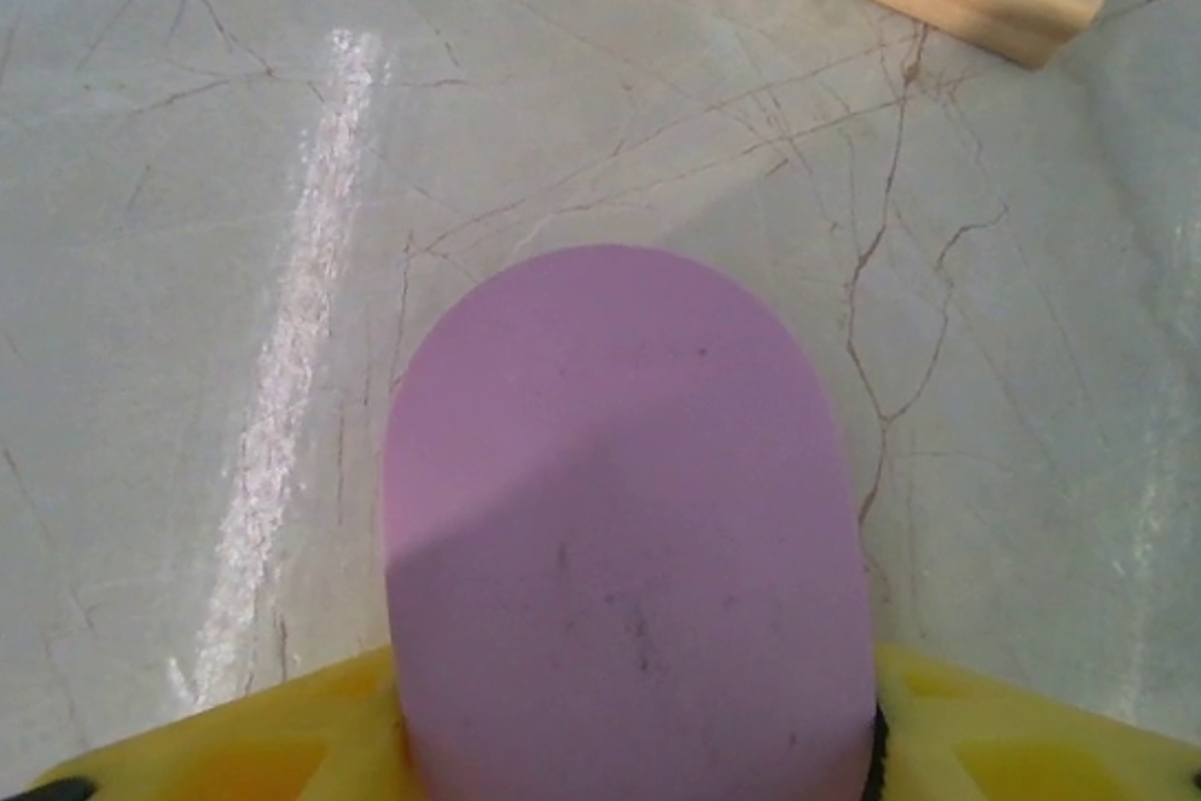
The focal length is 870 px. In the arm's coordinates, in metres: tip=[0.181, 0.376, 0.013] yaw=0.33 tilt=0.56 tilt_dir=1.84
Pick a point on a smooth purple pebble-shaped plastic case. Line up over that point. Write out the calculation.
Smooth purple pebble-shaped plastic case: pixel (628, 559)
Spot straight below the gripper: (641, 689)
Gap right in the picture ≈ -0.002 m
Gap up in the picture ≈ 0.016 m
Picture right, in the arm's axes = (cos(yaw), sin(yaw)) = (cos(0.33), sin(0.33)) = (0.946, 0.324)
Picture up, in the arm's axes = (-sin(yaw), cos(yaw)) = (-0.324, 0.946)
Move = gap right × picture right + gap up × picture up = -0.002 × (0.946, 0.324) + 0.016 × (-0.324, 0.946) = (-0.007, 0.014) m
New position = tip + move = (0.181, 0.376) + (-0.007, 0.014) = (0.174, 0.390) m
Distance to move = √((-0.007)² + 0.014²) = 0.016 m
Lined up before moving (within 0.02 m)? 0.016 < 0.02, so yes
